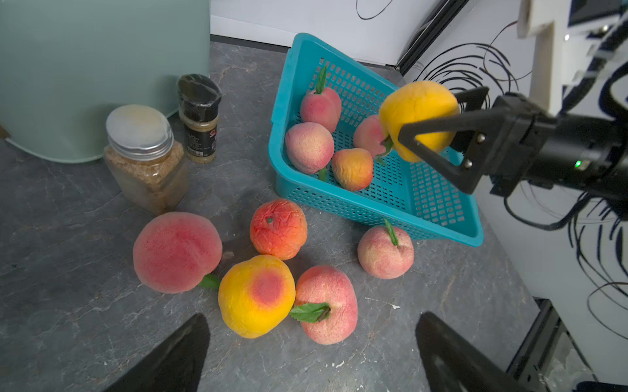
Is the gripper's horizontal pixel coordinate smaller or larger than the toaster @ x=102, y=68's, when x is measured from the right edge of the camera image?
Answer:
smaller
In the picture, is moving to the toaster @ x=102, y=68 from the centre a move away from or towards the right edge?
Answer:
away from
